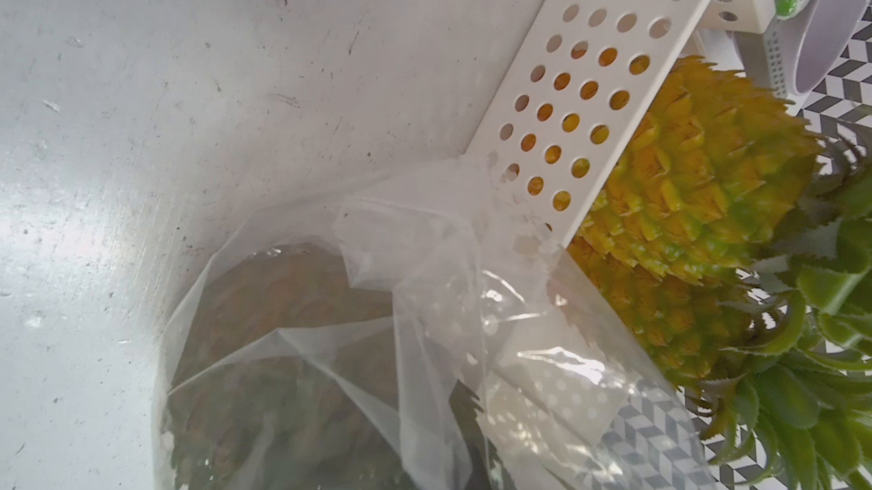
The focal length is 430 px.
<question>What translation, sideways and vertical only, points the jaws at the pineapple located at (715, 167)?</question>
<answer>Right 11.9 cm, then up 2.3 cm</answer>
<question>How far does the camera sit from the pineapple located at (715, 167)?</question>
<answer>17.5 cm</answer>
